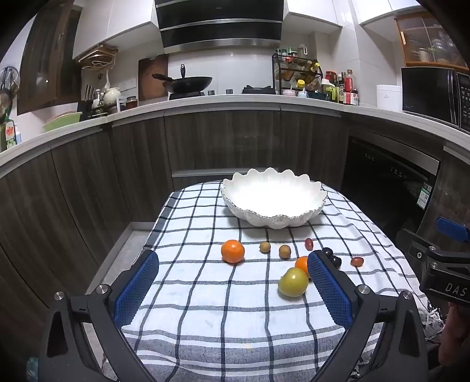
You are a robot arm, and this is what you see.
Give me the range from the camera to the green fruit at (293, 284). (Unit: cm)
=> Around 23.1 cm.
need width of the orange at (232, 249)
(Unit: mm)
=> Close to 42 mm.
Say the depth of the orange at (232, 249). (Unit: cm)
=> The depth is 31.2 cm.
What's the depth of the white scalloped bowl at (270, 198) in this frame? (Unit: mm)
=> The camera is 539 mm from the white scalloped bowl at (270, 198).
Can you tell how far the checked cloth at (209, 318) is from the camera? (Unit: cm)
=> Roughly 22.2 cm from the viewpoint.
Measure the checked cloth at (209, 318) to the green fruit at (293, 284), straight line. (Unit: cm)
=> My estimate is 13.1 cm.
